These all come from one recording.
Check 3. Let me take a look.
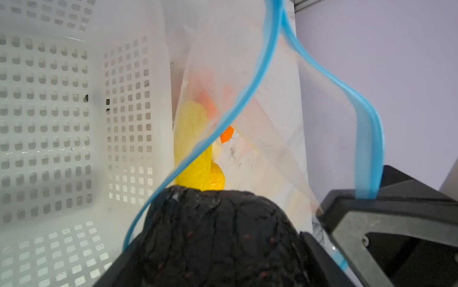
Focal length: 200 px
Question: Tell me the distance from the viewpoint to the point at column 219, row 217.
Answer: 3.1 inches.

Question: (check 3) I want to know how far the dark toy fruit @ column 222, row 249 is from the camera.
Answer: 2.9 inches.

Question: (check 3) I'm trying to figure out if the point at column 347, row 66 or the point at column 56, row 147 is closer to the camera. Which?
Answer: The point at column 56, row 147.

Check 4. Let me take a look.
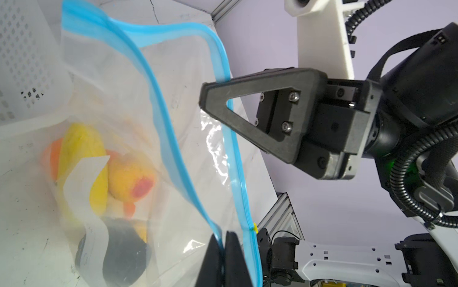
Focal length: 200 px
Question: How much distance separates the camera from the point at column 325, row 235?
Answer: 31.9 inches.

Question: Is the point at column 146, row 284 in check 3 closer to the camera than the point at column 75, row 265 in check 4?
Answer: Yes.

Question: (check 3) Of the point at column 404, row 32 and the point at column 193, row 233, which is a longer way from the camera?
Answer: The point at column 404, row 32.

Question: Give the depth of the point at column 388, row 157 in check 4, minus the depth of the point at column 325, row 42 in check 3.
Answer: -17.2 inches.

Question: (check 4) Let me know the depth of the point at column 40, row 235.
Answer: 11.3 inches.

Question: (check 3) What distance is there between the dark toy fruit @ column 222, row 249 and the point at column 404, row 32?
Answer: 27.8 inches.

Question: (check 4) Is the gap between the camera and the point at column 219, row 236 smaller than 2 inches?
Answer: No.

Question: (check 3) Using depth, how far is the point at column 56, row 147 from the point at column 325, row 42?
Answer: 28.3 inches.

